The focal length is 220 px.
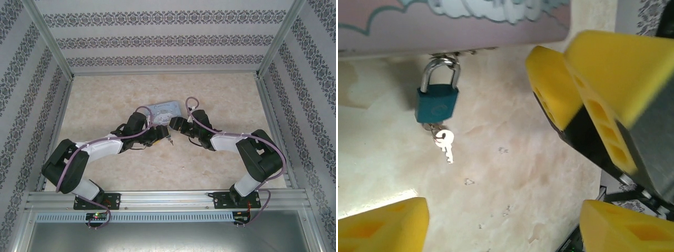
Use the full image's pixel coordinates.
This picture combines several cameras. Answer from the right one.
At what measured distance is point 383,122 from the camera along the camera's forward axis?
0.13 metres

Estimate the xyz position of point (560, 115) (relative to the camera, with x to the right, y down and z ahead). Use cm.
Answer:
(4.1, -0.8, 16.6)

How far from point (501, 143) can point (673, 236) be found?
174 mm

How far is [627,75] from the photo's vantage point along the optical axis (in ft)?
0.25

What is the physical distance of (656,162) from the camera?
8.1cm

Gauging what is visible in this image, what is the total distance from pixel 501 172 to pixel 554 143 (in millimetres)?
127

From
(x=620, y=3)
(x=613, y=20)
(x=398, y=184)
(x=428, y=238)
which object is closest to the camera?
(x=398, y=184)

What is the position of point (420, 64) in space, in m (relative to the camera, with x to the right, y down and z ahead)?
(-0.058, -0.041, 0.147)

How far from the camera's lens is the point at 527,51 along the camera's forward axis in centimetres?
24.8

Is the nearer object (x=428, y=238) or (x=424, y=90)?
(x=424, y=90)

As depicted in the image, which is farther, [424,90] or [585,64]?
[424,90]

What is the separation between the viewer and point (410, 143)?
14.7cm

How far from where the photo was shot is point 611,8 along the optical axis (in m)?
0.50

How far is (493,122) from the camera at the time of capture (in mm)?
214

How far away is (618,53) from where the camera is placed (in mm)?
80

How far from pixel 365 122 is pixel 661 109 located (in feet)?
0.47

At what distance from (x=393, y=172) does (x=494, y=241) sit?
0.488ft
